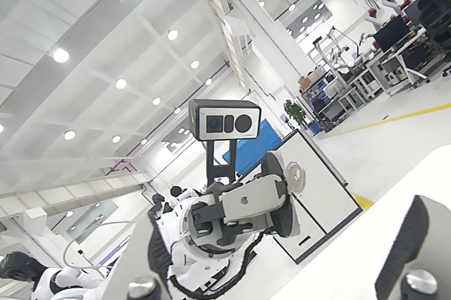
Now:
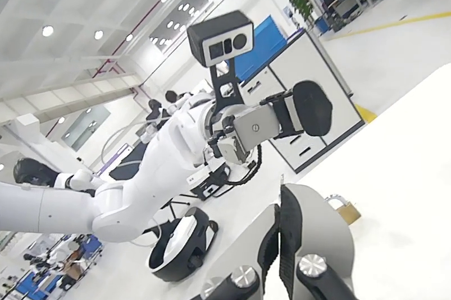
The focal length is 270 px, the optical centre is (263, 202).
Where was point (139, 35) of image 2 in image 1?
[153, 139]
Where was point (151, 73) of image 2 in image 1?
[161, 171]
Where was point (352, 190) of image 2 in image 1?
[355, 290]
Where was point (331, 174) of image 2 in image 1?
[332, 264]
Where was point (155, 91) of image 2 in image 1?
[162, 186]
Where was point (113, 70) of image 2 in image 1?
[126, 169]
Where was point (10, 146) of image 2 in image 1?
[14, 237]
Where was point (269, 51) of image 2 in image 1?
[265, 148]
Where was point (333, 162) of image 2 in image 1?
[333, 251]
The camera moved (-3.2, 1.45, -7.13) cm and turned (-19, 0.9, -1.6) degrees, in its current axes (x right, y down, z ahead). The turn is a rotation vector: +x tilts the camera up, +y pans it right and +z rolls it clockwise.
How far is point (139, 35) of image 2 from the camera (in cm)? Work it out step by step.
Same point in image 1: (153, 139)
Lens distortion: too large to triangulate
Depth ≈ 595.2 cm
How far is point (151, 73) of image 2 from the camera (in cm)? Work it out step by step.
Same point in image 1: (161, 171)
Lens distortion: small
Corrected for the turn = (161, 171) rotated by (19, -0.9, 1.6) degrees = (148, 69)
Disparity in y = 69 - 73 = -4 px, too small to triangulate
Depth ≈ 585.7 cm
